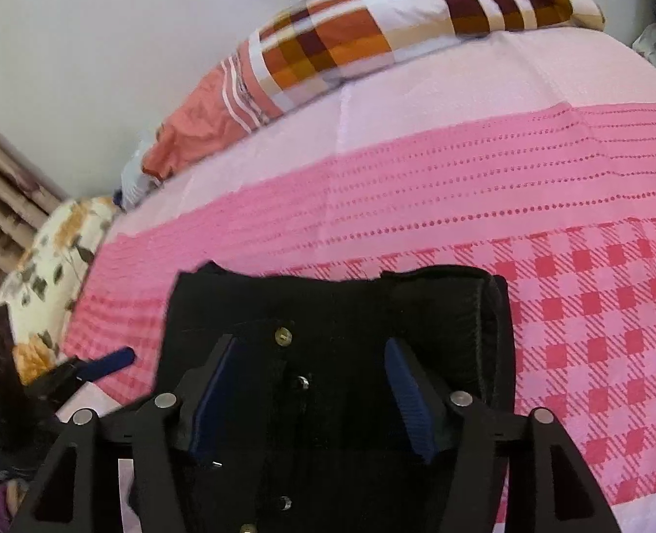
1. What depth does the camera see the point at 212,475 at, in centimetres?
Close to 13.2 cm.
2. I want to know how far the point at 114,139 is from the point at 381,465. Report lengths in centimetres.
Approximately 96.1 cm.
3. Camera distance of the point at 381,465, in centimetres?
Close to 10.6 cm.
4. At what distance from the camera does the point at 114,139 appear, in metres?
Its depth is about 0.658 m.
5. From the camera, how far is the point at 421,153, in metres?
Roughly 0.241 m from the viewpoint.
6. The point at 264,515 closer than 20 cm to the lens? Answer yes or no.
yes
